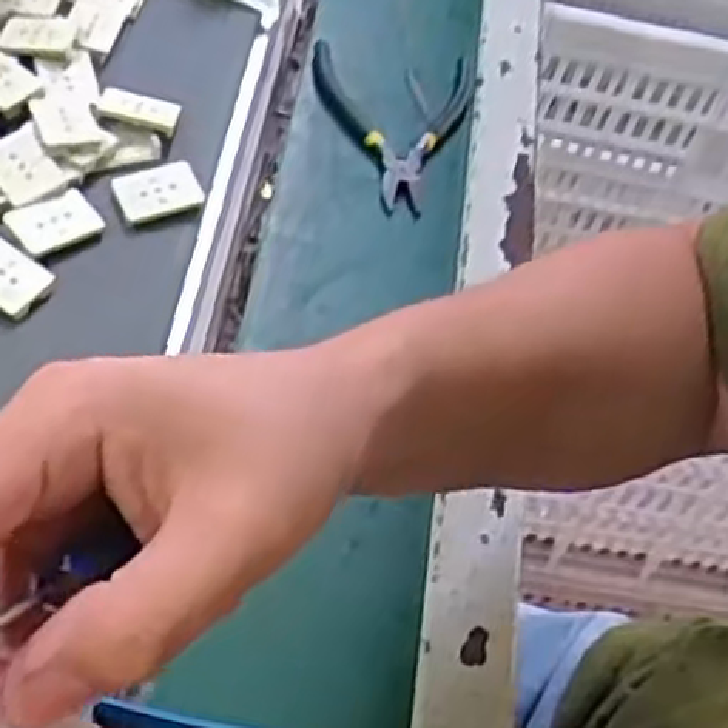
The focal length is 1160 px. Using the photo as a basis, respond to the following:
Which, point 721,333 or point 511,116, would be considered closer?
point 721,333

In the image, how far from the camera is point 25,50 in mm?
560

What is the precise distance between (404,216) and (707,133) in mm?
542

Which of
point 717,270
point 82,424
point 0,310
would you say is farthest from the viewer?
point 0,310

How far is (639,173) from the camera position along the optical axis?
1085 mm

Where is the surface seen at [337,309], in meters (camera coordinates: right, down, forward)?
(-0.013, -0.027, 0.560)

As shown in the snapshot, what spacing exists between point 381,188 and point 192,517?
15.66 inches

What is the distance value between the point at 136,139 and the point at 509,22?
0.287 m

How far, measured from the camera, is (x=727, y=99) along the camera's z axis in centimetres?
101.8

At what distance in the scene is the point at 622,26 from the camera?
0.965 m

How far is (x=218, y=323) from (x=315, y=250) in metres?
0.061

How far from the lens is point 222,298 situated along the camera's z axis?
22.39 inches

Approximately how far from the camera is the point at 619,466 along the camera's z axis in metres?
0.426

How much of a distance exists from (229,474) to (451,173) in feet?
1.324

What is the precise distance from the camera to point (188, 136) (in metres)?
0.567

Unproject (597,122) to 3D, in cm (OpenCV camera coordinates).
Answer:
(20.9, -21.6, 103.7)

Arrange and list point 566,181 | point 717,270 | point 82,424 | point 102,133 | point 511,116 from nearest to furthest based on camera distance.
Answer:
point 82,424, point 717,270, point 102,133, point 511,116, point 566,181

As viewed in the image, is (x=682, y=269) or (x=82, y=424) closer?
(x=82, y=424)

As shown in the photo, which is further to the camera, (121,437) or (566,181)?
(566,181)

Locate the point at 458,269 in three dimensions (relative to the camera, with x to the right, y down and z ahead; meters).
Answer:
(0.049, -0.049, 0.595)

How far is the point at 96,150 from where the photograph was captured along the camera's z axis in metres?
0.529

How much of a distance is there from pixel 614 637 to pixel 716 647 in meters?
0.093

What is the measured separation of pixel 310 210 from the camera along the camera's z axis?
1.947ft
